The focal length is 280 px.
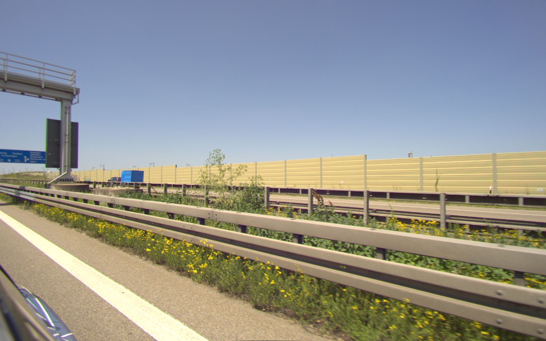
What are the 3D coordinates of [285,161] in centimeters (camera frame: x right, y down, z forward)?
(204, -96, 3445)

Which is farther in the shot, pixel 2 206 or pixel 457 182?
pixel 457 182

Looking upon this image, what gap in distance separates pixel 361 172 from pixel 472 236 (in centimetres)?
2686

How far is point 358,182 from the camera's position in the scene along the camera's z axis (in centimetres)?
2831

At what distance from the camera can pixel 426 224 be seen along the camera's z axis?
4.85 meters

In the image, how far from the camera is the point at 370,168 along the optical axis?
90.2 feet

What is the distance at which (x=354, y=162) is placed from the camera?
28.6 meters

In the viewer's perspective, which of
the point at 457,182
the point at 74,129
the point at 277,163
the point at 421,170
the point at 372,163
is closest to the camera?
the point at 74,129

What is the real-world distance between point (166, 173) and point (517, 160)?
49294 millimetres

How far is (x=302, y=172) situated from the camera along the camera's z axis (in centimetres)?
3271

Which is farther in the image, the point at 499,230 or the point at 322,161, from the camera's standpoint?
the point at 322,161

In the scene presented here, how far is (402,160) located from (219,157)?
21.9m

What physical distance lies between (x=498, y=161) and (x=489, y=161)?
0.52 meters

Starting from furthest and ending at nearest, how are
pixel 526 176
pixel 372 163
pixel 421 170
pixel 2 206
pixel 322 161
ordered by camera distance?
1. pixel 322 161
2. pixel 372 163
3. pixel 421 170
4. pixel 526 176
5. pixel 2 206

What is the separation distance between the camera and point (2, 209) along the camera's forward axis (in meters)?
12.8

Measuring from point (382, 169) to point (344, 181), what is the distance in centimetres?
404

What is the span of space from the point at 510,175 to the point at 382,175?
9.23 meters

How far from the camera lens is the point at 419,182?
970 inches

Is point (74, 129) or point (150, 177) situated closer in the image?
point (74, 129)

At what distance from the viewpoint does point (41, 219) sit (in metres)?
9.61

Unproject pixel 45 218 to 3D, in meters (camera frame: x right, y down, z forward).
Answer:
(-7.68, 1.64, 9.77)

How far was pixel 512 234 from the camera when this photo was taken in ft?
13.4

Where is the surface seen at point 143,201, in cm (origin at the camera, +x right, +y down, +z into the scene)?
(-364, 90, 826)
